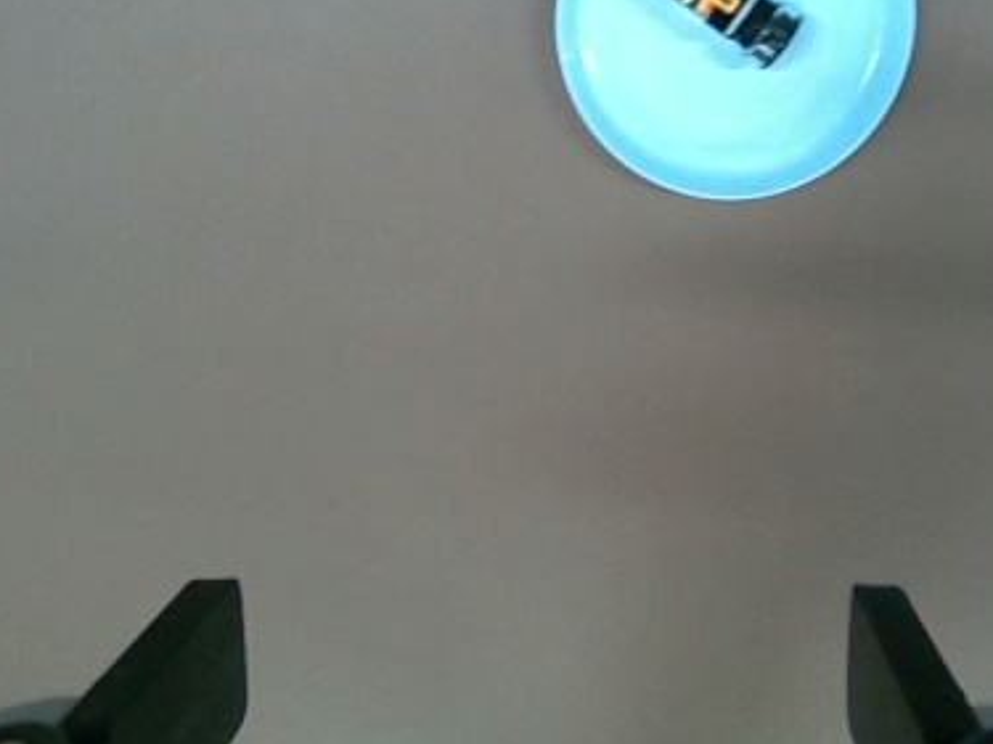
Please say whether the blue plate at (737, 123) lies to the right of the robot's hand. Return a boolean. Answer: true
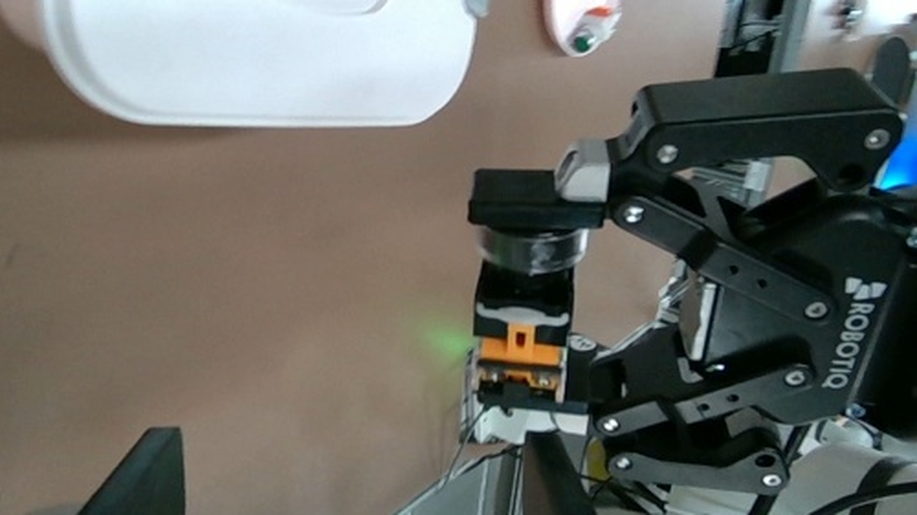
Please say whether the switch at (523, 332) lies to the right of the robot's hand. Return a boolean. Answer: true
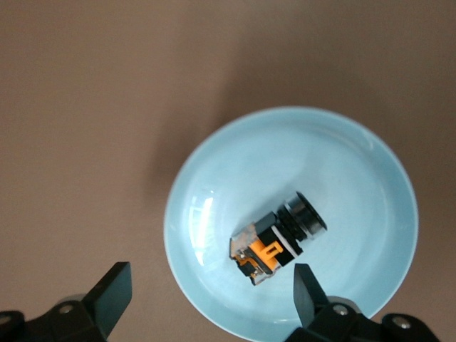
Please say whether the orange switch lies to the right of the robot's hand. Return a boolean. Answer: true
